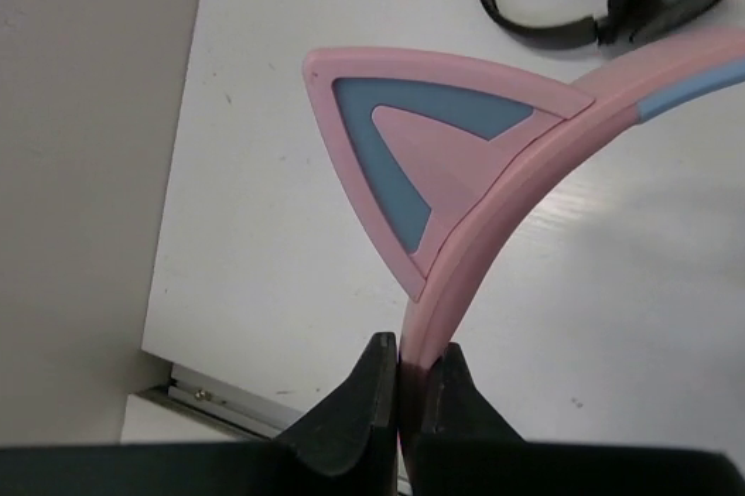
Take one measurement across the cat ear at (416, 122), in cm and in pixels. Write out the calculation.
Real size ≈ 4.0 cm
Endpoints: (333, 48), (490, 187)
Apparent size = √((490 - 333)² + (187 - 48)²) = 210 px
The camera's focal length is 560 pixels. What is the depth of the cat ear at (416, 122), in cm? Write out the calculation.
Distance from the camera = focal length · real size / apparent size = 560 · 4.0 / 210 = 10.7 cm
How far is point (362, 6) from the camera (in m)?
0.424
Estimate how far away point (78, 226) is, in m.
0.426
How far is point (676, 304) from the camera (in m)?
0.372
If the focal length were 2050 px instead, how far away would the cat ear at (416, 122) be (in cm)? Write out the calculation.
Distance from the camera = focal length · real size / apparent size = 2050 · 4.0 / 210 = 39.0 cm
